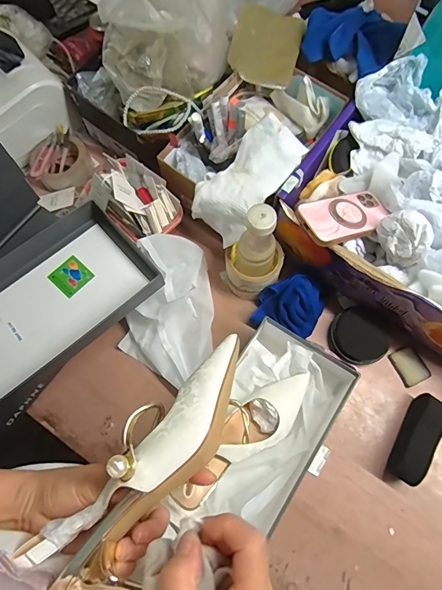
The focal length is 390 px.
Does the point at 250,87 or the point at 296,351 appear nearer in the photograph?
the point at 296,351

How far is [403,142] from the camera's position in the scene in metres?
0.568

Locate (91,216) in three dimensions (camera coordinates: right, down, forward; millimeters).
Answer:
(-193, -116, 598)

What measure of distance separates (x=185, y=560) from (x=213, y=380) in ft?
0.431

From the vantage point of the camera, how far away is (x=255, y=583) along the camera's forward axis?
0.716ft

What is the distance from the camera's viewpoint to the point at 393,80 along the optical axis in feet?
1.969

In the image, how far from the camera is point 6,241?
0.607 m

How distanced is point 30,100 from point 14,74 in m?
0.051

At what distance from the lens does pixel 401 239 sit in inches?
20.60

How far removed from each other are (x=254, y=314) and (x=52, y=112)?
0.496 metres

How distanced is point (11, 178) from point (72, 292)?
0.563 ft

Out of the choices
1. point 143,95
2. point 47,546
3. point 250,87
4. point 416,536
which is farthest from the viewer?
point 250,87

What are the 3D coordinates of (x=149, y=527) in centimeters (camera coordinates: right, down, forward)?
(-5.6, 18.3, 30.3)

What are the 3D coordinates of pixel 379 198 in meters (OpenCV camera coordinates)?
(0.245, -0.149, 0.597)

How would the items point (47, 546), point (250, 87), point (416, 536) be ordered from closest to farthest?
point (47, 546)
point (416, 536)
point (250, 87)

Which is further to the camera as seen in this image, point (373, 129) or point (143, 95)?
point (143, 95)

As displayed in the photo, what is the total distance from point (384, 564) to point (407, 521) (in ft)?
0.218

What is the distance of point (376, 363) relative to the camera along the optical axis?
0.615 metres

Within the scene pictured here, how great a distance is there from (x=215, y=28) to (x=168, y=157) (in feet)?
0.667

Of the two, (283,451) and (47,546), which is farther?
(283,451)

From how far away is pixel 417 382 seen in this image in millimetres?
603

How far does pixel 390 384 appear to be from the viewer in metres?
0.607

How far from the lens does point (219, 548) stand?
0.254 meters
